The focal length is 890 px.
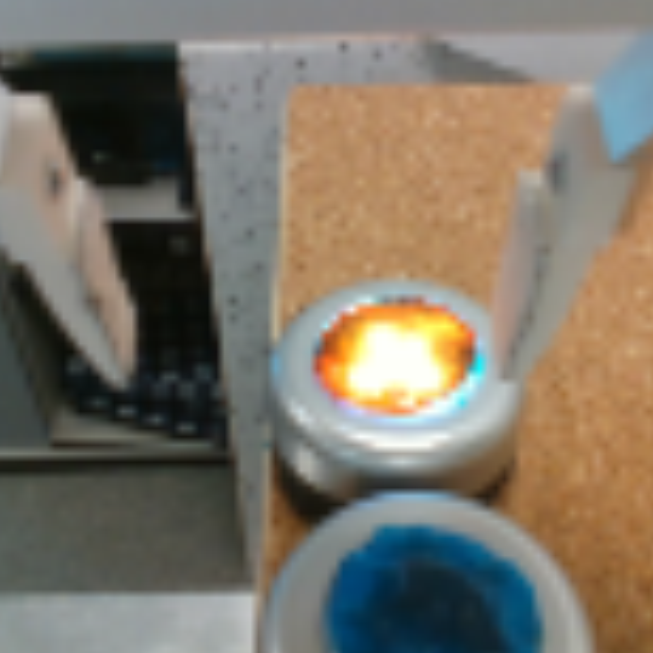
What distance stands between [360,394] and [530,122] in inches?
8.42

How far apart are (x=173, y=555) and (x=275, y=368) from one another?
1607 mm

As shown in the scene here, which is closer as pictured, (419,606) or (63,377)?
(419,606)

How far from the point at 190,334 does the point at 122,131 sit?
48.5cm

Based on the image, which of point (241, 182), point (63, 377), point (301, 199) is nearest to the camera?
point (301, 199)

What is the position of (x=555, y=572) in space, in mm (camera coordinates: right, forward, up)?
(48, 189, -52)

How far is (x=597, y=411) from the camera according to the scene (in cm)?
27.0

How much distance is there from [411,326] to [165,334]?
178.1 centimetres

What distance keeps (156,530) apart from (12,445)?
13.44 inches

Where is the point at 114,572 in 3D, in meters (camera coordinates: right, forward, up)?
(-0.407, 1.734, -0.474)

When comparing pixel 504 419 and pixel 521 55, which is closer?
pixel 504 419

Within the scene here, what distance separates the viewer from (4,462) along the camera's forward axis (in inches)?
73.29

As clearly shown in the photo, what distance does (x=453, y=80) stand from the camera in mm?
1034

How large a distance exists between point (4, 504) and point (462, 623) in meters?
1.85

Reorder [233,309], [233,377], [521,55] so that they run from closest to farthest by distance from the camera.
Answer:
[521,55]
[233,309]
[233,377]

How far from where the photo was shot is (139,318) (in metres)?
2.01

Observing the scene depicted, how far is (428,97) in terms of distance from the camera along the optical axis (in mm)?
407

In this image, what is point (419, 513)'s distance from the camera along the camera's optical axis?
0.20 metres

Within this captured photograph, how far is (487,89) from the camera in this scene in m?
0.41

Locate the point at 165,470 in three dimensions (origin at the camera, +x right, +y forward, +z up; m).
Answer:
(-0.342, 1.906, -0.307)

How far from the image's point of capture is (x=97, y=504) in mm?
1848

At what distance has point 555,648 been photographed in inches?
6.91

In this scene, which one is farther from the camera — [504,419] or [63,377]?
[63,377]
